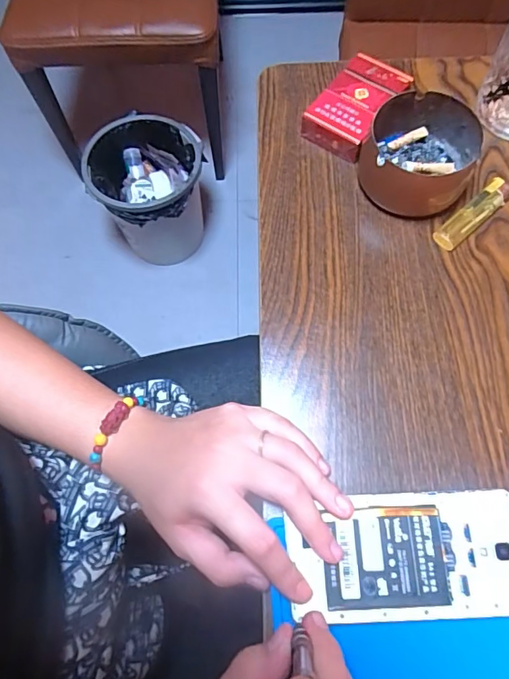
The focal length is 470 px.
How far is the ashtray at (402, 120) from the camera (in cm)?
37.5
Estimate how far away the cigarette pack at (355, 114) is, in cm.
41.0
